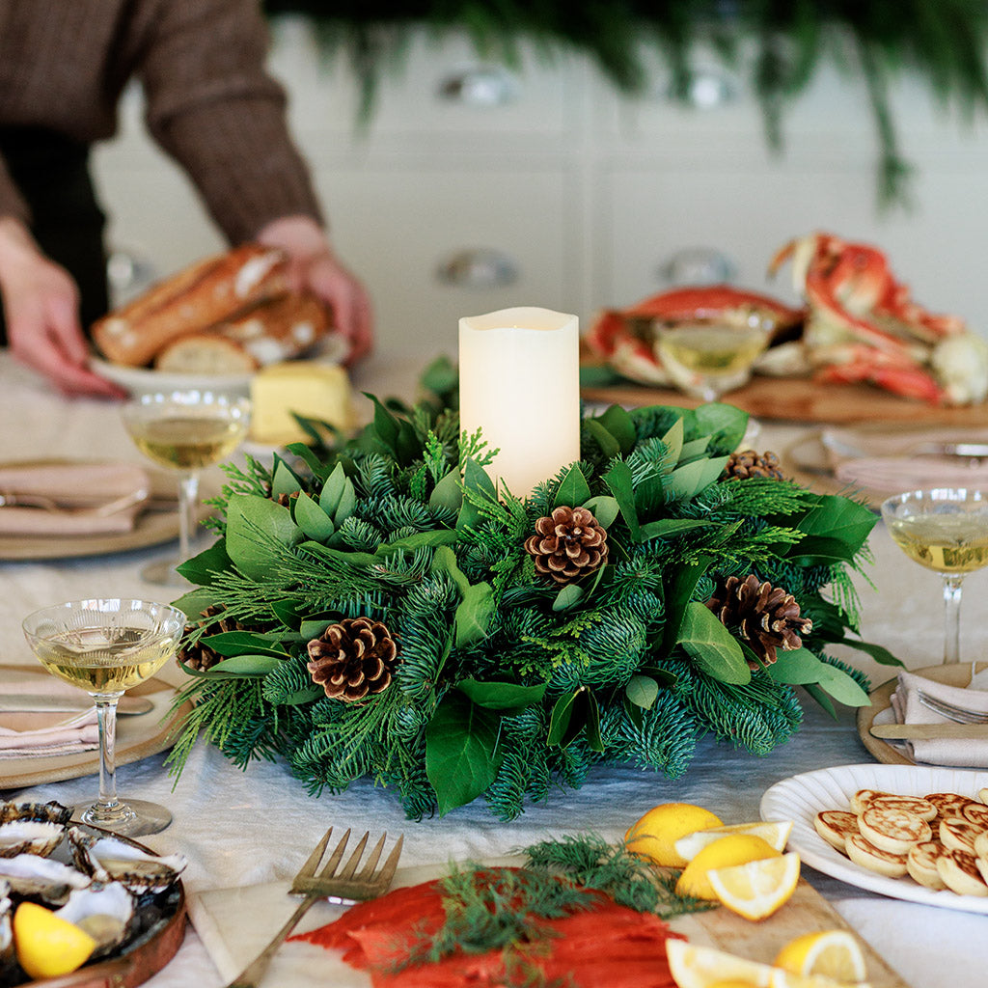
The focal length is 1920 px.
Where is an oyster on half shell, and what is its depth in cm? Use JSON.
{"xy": [123, 863], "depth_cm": 100.3}
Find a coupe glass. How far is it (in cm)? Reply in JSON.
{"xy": [106, 673], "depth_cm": 109.2}
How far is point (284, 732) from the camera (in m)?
1.179
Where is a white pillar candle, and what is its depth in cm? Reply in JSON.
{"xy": [521, 392], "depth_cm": 117.5}
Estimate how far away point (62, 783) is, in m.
1.173
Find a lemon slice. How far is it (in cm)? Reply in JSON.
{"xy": [715, 833], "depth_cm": 103.2}
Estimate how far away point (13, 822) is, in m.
1.018
